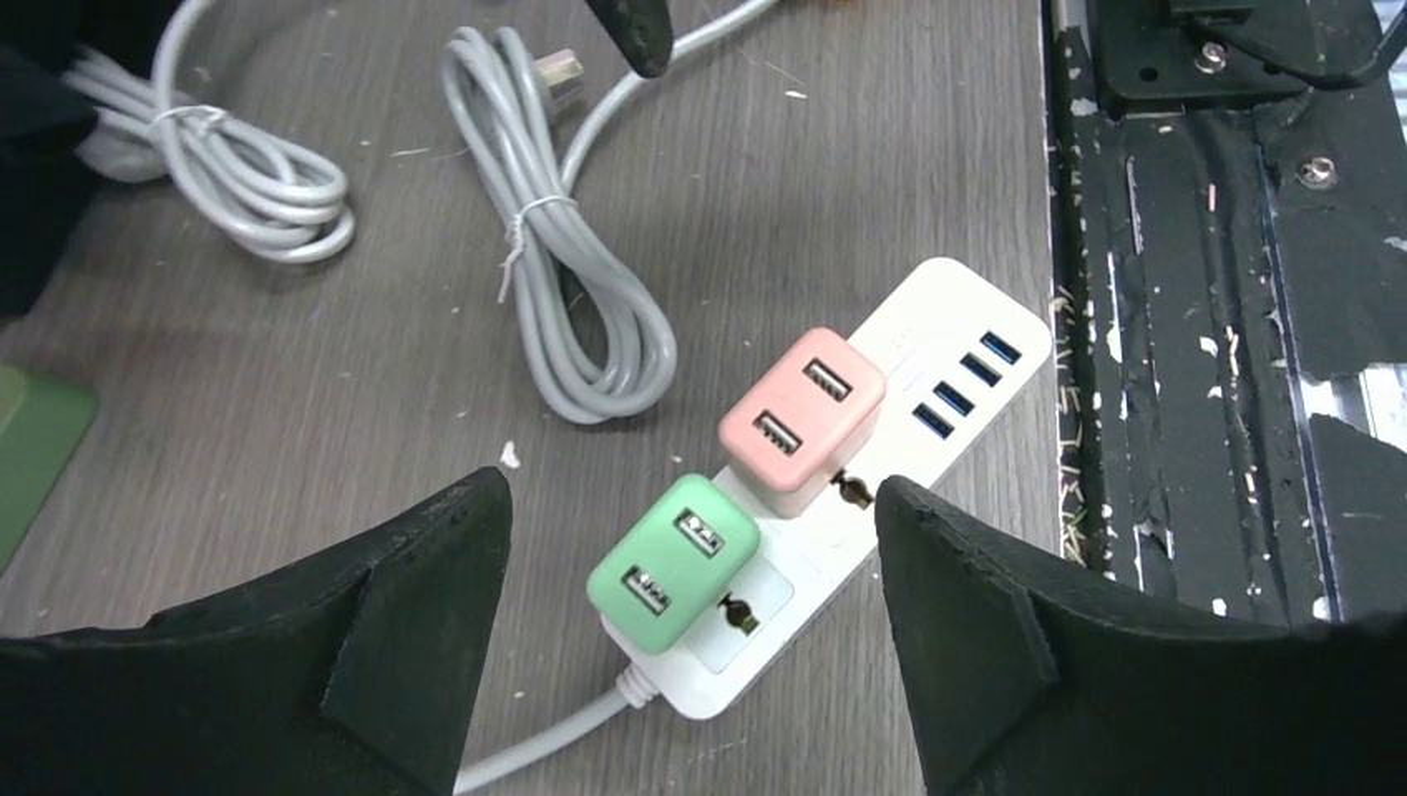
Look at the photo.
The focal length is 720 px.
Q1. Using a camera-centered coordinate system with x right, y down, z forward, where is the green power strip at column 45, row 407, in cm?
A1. (-26.3, 0.2, 28.4)

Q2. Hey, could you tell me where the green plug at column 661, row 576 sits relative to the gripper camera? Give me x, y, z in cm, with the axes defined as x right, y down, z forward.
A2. (-1.0, 4.0, 16.6)

